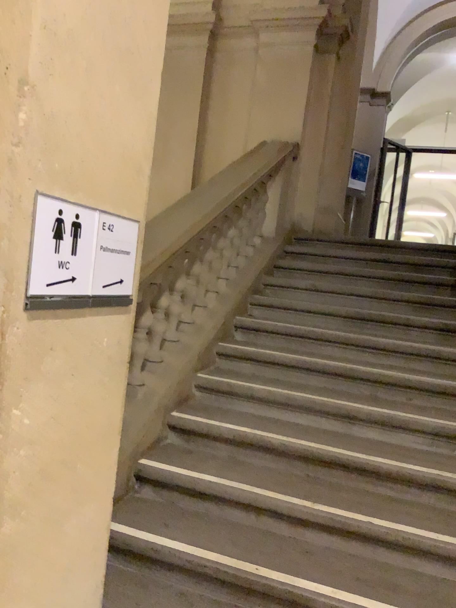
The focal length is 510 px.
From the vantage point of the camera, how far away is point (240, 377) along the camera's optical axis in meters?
3.07

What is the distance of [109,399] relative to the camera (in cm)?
144

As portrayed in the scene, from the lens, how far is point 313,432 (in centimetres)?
263

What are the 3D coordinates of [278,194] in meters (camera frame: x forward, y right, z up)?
(4.91, 0.47, 1.04)

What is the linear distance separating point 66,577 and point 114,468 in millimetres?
297

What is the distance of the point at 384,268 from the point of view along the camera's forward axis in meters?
4.25

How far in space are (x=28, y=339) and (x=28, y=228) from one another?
235 mm

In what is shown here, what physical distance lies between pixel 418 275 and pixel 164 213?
2.23 meters

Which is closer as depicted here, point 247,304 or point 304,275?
point 247,304

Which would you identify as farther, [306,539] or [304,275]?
[304,275]

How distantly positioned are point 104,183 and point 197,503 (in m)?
1.61

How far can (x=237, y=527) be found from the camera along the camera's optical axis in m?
2.18

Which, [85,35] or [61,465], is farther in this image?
[61,465]

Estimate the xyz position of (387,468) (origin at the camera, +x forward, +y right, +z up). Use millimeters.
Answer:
(2383, 740, -775)

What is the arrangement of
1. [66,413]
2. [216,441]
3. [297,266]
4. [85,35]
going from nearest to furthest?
[85,35] → [66,413] → [216,441] → [297,266]

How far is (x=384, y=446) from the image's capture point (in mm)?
2521

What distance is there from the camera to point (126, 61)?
4.22 feet

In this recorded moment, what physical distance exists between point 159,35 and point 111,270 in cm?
67

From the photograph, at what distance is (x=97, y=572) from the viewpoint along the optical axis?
59.2 inches

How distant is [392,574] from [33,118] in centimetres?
199

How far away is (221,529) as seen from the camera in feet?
7.05

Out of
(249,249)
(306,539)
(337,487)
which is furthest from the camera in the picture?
(249,249)

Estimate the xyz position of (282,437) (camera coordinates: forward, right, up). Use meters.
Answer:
(2.55, 0.27, -0.68)
